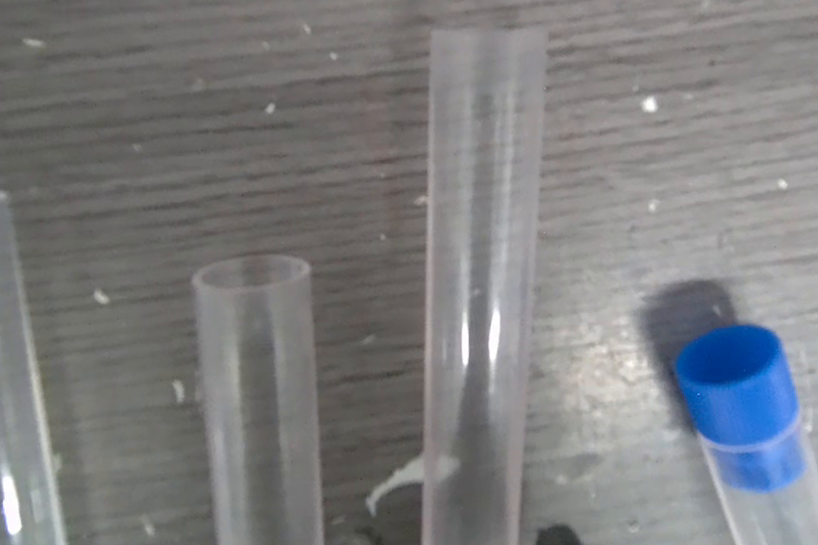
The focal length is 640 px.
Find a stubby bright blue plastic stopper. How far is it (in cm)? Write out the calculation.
Location: (731, 367)
Opposite edges: (696, 426), (796, 393)
Size in pixels = sqrt((796 - 696)^2 + (426 - 393)^2) = 105 px
Real size ≈ 1.4 cm
Depth = focal length * real size / size in pixels = 640 * 1.4 / 105 = 8.5 cm
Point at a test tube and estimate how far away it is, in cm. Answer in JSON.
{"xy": [484, 67], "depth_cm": 9.1}
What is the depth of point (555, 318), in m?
0.100
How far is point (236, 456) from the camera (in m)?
0.097
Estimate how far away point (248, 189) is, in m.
0.092
